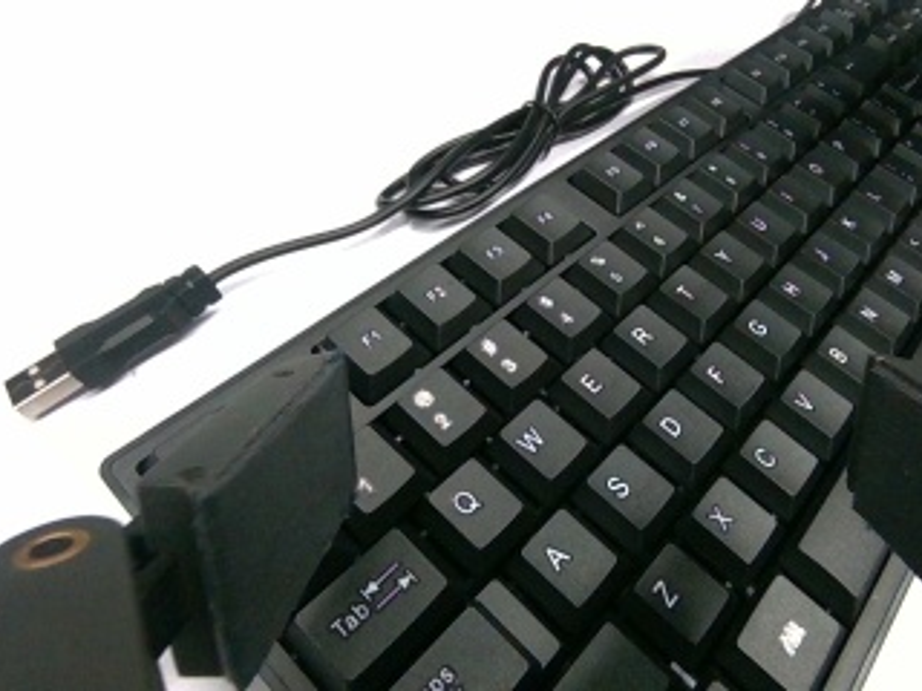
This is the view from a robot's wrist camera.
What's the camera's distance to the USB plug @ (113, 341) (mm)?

around 137 mm

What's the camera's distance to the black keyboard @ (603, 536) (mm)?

around 119 mm

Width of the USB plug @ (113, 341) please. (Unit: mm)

around 13 mm

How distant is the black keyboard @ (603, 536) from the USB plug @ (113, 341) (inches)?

around 5 in

